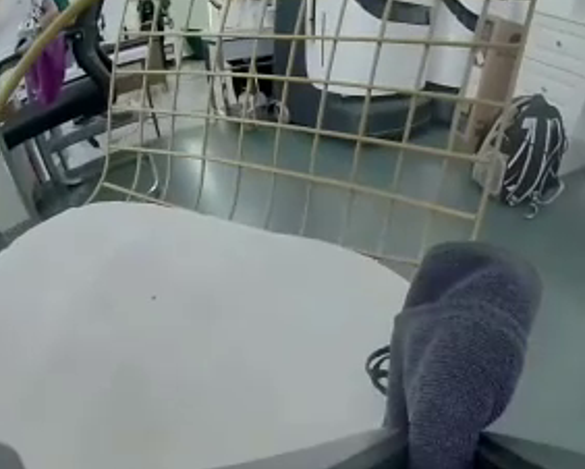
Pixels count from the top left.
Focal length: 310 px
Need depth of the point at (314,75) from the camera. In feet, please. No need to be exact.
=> roughly 5ft
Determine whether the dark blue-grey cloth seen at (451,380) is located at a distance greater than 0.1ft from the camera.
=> yes
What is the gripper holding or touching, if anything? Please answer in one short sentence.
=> The gripper appears to be touching a dark blue-grey cloth.
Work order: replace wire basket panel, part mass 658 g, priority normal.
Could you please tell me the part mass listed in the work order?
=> 658 g
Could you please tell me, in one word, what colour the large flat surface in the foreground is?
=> White
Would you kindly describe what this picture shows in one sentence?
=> A wrist-camera view shows a white rounded surface with a dark fabric item at its right edge, a wire rack behind it, and a room with a grey-green floor, equipment and a black and white backpack in the background.
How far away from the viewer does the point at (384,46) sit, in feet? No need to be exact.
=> roughly 4ft
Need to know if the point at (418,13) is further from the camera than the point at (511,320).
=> yes
